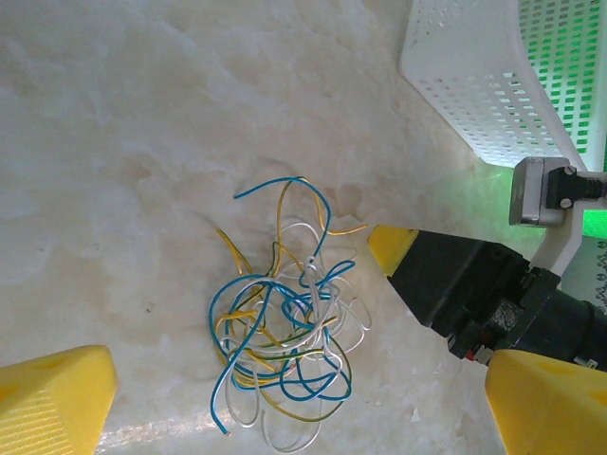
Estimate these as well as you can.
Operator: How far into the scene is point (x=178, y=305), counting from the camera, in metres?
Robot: About 0.191 metres.
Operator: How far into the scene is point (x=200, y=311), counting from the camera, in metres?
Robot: About 0.199 metres.
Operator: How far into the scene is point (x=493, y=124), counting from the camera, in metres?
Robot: About 0.323 metres.
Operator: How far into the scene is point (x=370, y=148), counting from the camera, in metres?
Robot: About 0.295 metres.
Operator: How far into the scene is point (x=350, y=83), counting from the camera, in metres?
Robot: About 0.279 metres.
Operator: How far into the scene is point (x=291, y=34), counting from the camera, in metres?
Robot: About 0.241 metres.
